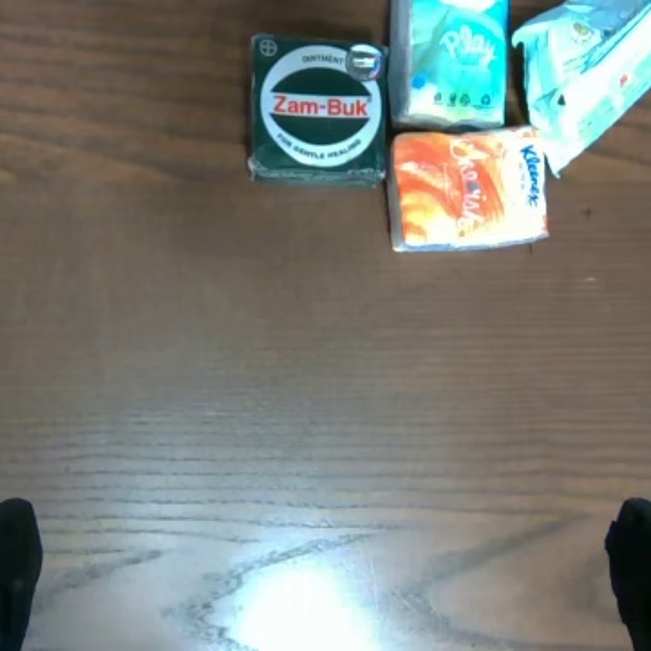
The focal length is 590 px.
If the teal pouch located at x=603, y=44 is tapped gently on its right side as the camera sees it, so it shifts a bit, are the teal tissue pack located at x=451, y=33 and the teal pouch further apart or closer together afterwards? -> closer together
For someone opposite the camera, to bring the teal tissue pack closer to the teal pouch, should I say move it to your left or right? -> left
